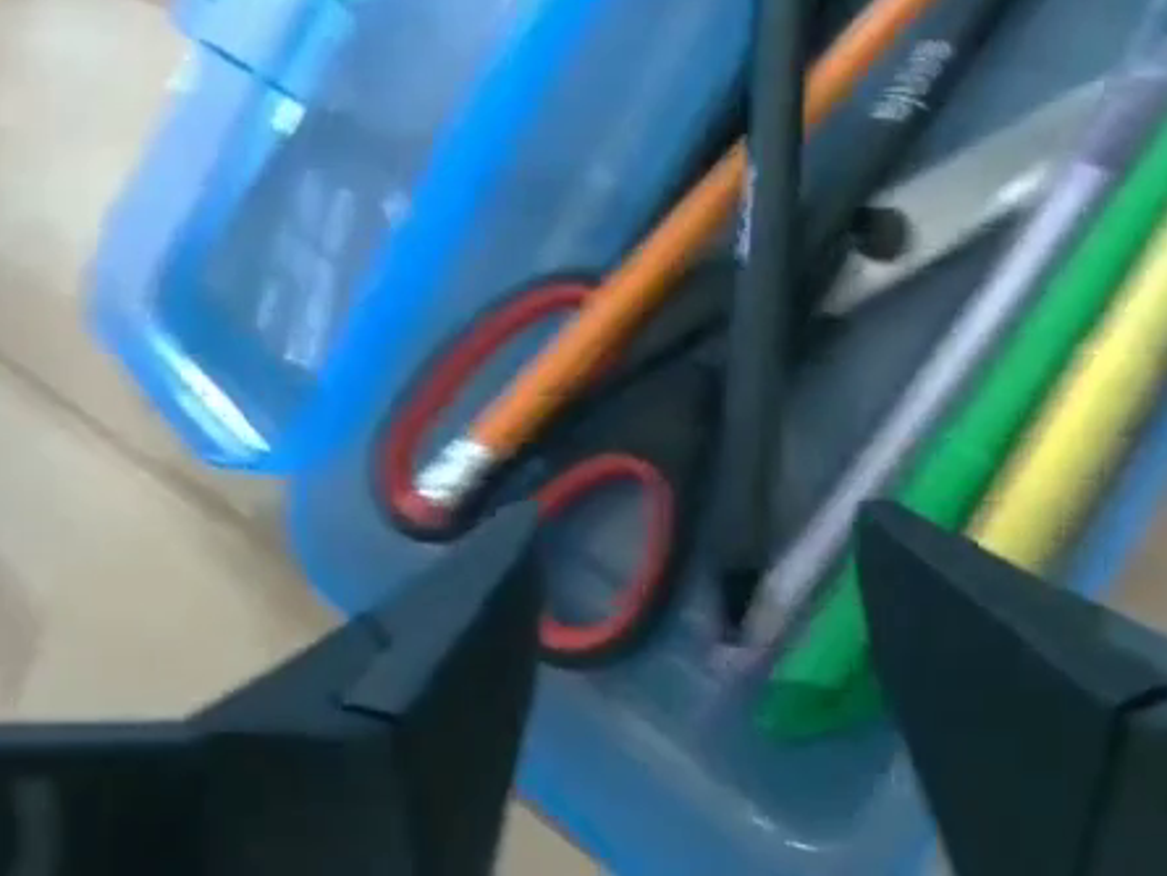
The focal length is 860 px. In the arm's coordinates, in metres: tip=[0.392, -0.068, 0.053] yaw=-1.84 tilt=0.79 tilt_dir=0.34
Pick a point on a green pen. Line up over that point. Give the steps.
Green pen: pixel (819, 693)
Going straight down, the gripper lands at: (840, 571)
Gap right in the picture ≈ -0.004 m
Gap up in the picture ≈ -0.021 m
Picture right, in the arm's axes = (cos(yaw), sin(yaw)) = (cos(-1.84), sin(-1.84)) = (-0.266, -0.964)
Picture up, in the arm's axes = (-sin(yaw), cos(yaw)) = (0.964, -0.266)
Move = gap right × picture right + gap up × picture up = -0.004 × (-0.266, -0.964) + (-0.021) × (0.964, -0.266) = (-0.019, 0.009) m
New position = tip + move = (0.392, -0.068) + (-0.019, 0.009) = (0.373, -0.059) m
Distance to move = √((-0.019)² + 0.009²) = 0.021 m
Lined up before moving (within 0.02 m)? 0.021 ≥ 0.02, so no
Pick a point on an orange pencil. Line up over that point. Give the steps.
Orange pencil: pixel (622, 302)
Going straight down, the gripper lands at: (840, 571)
Gap right in the picture ≈ -0.033 m
Gap up in the picture ≈ 0.050 m
Picture right, in the arm's axes = (cos(yaw), sin(yaw)) = (cos(-1.84), sin(-1.84)) = (-0.266, -0.964)
Picture up, in the arm's axes = (-sin(yaw), cos(yaw)) = (0.964, -0.266)
Move = gap right × picture right + gap up × picture up = -0.033 × (-0.266, -0.964) + 0.050 × (0.964, -0.266) = (0.057, 0.019) m
New position = tip + move = (0.392, -0.068) + (0.057, 0.019) = (0.449, -0.049) m
Distance to move = √(0.057² + 0.019²) = 0.060 m
Lined up before moving (within 0.02 m)? 0.060 ≥ 0.02, so no
